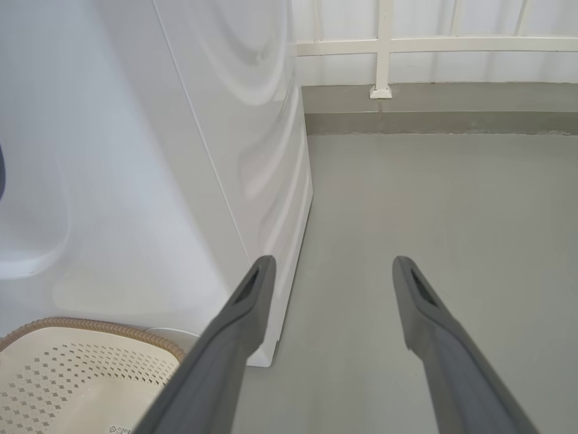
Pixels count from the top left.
Q: Depth to the spot at column 469, row 313, please.
1: 468 millimeters
2: 217 millimeters
A: 1
Q: Less than 1000 millimeters between the lens and the spot at column 534, row 238?
1: Yes
2: No
A: 1
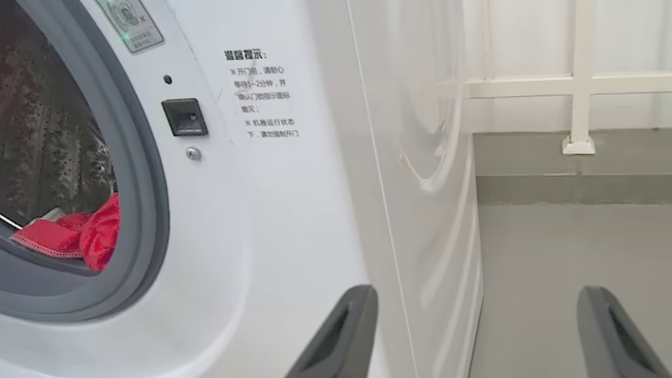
Q: Depth to the spot at column 593, row 51, please.
1: 1063 millimeters
2: 1613 millimeters
A: 1
Q: Less than 600 millimeters between the lens and the spot at column 306, row 283?
1: Yes
2: No
A: 1
